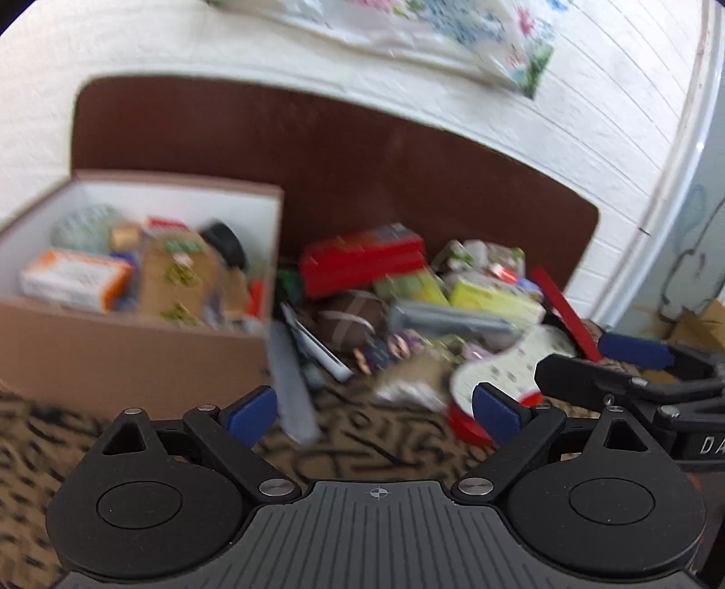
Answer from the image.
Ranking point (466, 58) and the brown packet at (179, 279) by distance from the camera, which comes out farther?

Point (466, 58).

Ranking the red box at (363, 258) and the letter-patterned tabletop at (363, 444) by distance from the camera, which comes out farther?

The red box.

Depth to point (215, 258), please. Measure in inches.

Around 12.4 inches.

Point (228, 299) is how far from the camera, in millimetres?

Around 300 millimetres.

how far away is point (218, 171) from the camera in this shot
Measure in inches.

Around 14.4 inches.

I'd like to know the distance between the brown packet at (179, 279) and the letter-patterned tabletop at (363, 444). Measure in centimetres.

Around 22.2 centimetres.

